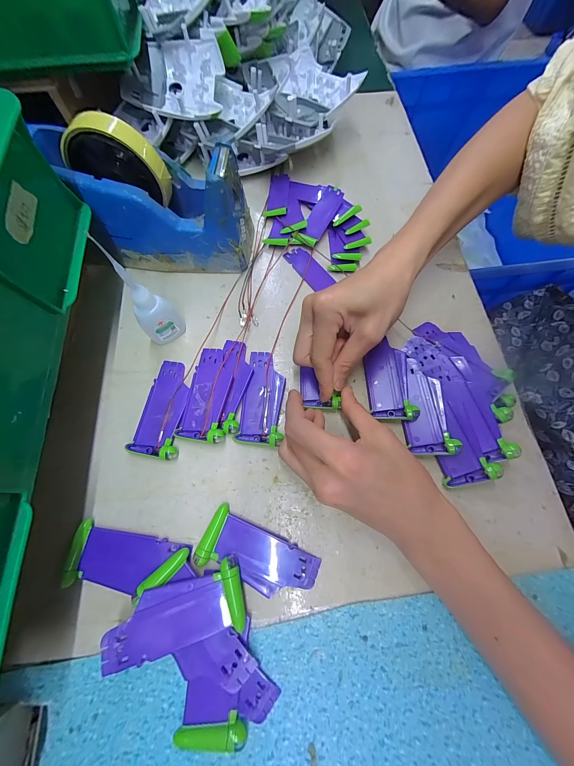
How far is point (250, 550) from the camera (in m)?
0.196
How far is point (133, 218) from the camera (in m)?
0.222
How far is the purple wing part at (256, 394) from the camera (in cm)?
24.5
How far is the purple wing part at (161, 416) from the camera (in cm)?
24.1
